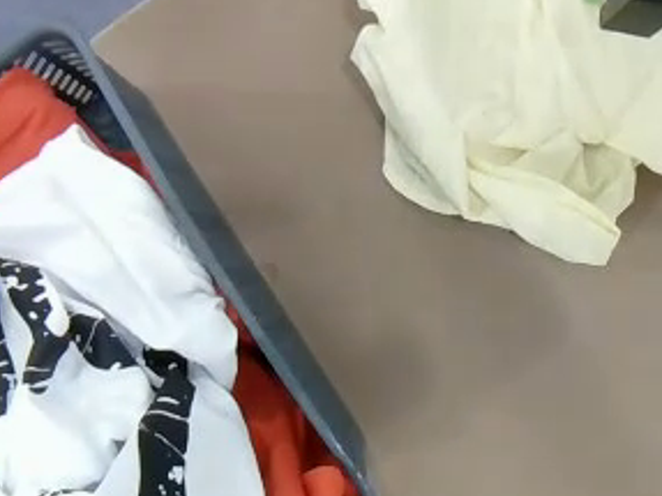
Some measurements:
What's the camera's distance to the spot at 522,155?
Answer:
~0.464 m
Estimate the distance between the camera and the spot at 623,220.
Answer:
~0.489 m
Which is farther out, the spot at 386,301 or the spot at 169,356?
Answer:
the spot at 386,301
The spot at 289,125 is how far from the camera?
Answer:
~0.507 m
Depth reading at the spot at 589,146?
Answer:
~0.468 m
What depth does the camera see the spot at 377,282 at?
Answer:
~0.504 m
